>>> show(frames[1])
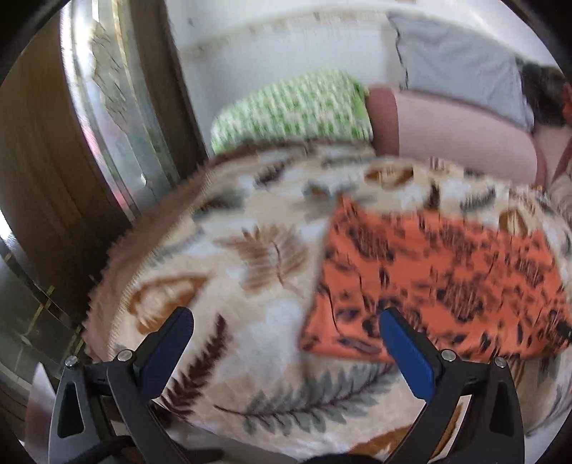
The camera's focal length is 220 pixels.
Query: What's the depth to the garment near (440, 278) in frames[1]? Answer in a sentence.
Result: Its depth is about 23.8 centimetres.
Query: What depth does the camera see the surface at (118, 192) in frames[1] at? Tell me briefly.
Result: Depth: 66.5 centimetres.
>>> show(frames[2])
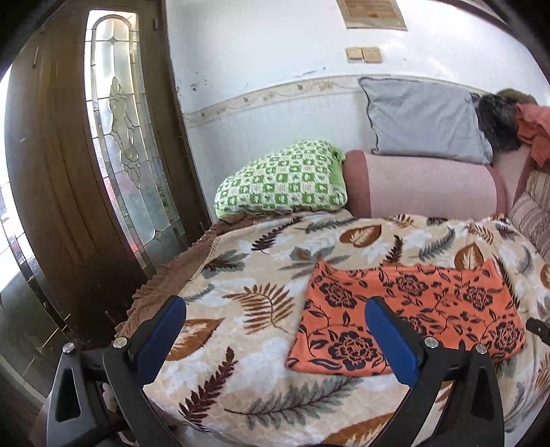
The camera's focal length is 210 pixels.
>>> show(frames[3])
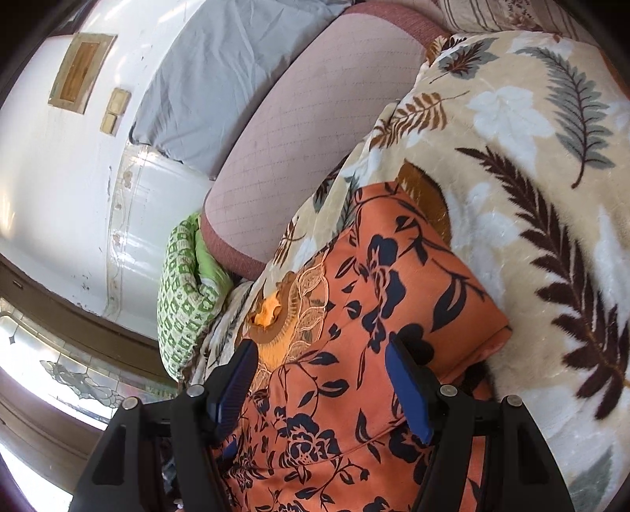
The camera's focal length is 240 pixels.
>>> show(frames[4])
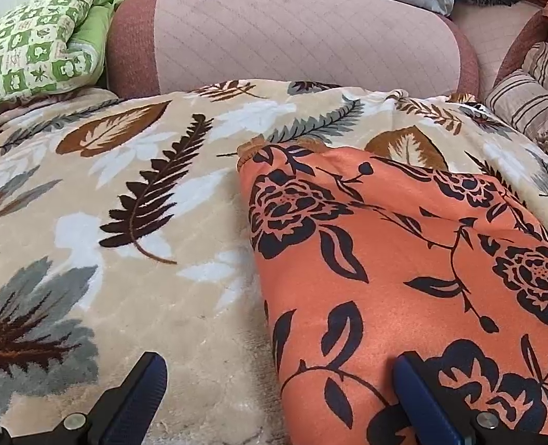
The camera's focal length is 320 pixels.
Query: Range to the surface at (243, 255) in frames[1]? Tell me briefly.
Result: About 35.2 centimetres.
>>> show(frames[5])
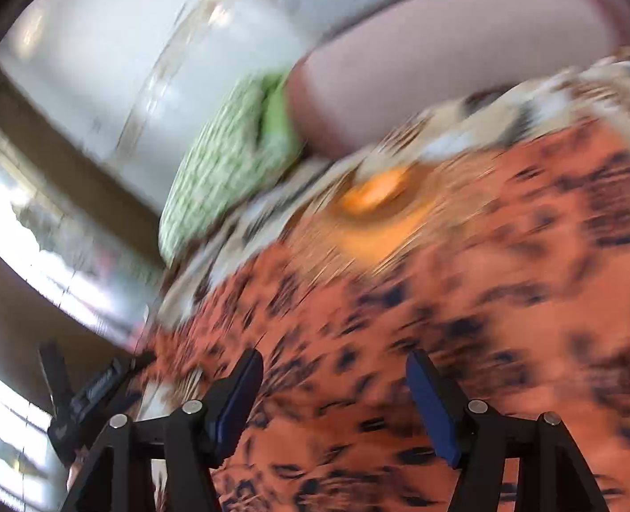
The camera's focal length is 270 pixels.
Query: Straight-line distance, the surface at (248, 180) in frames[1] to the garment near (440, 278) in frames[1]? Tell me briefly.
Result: Roughly 47.5 centimetres in a straight line.
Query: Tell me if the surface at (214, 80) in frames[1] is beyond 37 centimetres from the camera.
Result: yep
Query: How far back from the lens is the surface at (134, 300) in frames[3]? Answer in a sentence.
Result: I'd estimate 100.0 centimetres.
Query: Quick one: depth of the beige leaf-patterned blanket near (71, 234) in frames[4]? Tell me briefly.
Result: Estimated at 21.8 centimetres.
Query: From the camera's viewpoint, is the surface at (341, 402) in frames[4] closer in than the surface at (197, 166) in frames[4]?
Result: yep
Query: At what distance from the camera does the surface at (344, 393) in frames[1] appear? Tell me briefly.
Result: Roughly 18.5 centimetres.
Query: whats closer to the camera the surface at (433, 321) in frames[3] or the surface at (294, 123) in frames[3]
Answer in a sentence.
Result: The surface at (433, 321) in frames[3] sits closer.
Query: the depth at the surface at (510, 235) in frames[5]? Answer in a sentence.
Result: It's about 16.4 centimetres away.
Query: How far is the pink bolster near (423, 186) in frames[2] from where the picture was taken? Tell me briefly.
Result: Estimated at 63.5 centimetres.
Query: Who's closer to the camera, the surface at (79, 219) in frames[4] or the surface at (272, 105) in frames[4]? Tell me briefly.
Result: Should be the surface at (79, 219) in frames[4].
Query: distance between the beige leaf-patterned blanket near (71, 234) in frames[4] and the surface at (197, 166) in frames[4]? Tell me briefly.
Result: About 13.1 centimetres, straight-line.
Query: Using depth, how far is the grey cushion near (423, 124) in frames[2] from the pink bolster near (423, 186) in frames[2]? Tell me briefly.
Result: About 29.1 centimetres, straight-line.
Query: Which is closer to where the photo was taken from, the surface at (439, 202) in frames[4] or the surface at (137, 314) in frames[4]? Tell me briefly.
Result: Going with the surface at (137, 314) in frames[4].
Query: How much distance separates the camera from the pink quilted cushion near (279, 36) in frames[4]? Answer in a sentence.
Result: Its depth is about 49.4 centimetres.
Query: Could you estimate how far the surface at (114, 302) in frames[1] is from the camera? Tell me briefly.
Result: 31.3 centimetres from the camera.
